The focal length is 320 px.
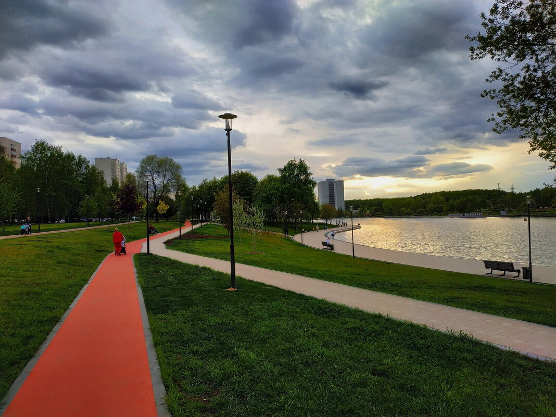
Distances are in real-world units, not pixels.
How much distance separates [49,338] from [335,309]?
19.0ft

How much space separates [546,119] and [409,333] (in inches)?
366

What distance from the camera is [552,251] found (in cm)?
2858

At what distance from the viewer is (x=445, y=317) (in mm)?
6957

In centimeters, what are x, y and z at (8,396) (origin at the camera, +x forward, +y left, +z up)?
(394, 336, -235)

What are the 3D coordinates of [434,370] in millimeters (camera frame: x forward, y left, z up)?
(4320, -2141, -2223)

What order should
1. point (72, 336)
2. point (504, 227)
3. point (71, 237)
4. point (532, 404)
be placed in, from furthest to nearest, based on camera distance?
point (504, 227) → point (71, 237) → point (72, 336) → point (532, 404)

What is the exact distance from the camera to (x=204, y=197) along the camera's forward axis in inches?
2886

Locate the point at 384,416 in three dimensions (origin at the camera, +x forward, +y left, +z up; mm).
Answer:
(3328, -1128, -2190)

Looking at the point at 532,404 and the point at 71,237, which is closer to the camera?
the point at 532,404

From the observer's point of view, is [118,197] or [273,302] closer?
[273,302]

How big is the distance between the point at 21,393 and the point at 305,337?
4.07 metres

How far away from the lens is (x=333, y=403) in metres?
3.56

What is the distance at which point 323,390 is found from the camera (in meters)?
3.81

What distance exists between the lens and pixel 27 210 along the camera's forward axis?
5309cm

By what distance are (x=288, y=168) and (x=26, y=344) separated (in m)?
60.6

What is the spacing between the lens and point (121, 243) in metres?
18.8

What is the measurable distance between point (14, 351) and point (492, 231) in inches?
2559

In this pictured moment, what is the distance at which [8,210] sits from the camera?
31.1 m

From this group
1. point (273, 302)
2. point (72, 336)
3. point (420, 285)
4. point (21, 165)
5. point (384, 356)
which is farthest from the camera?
point (21, 165)

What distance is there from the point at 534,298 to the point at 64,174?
6455 cm

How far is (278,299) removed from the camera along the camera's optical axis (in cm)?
841

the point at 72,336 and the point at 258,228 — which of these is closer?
the point at 72,336
